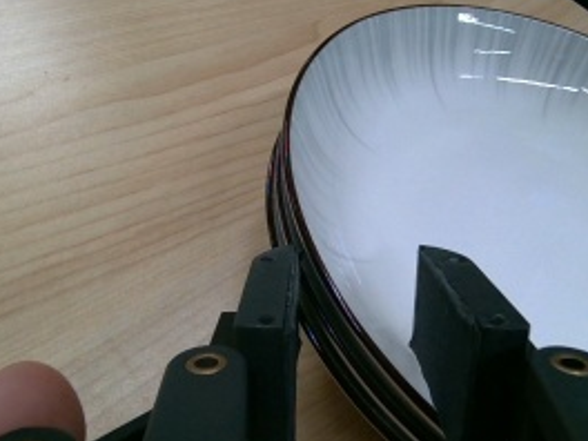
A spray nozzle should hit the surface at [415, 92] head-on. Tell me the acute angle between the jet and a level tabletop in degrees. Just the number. 47
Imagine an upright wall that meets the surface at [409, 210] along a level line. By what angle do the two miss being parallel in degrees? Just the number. 75
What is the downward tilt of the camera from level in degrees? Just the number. 50
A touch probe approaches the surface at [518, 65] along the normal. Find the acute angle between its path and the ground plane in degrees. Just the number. 20
